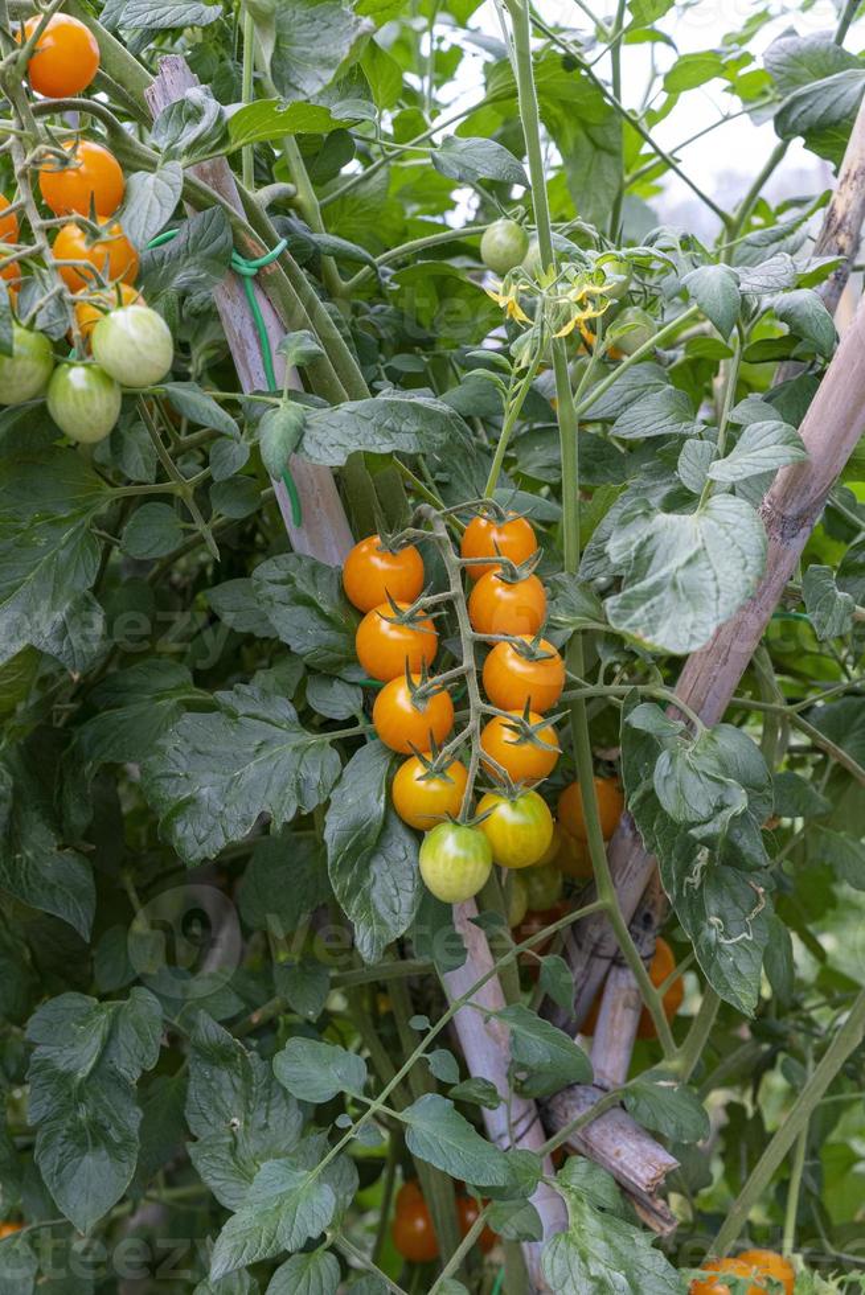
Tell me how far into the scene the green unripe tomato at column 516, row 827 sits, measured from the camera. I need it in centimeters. 65.8
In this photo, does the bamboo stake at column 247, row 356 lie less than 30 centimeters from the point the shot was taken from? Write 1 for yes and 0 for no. 0
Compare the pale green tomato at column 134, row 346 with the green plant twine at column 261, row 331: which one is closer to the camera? pale green tomato
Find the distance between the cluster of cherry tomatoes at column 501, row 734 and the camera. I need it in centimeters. 66.5
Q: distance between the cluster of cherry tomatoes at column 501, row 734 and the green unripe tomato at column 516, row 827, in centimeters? 3.4
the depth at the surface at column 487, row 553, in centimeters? 69.4
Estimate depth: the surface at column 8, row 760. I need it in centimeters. 75.0
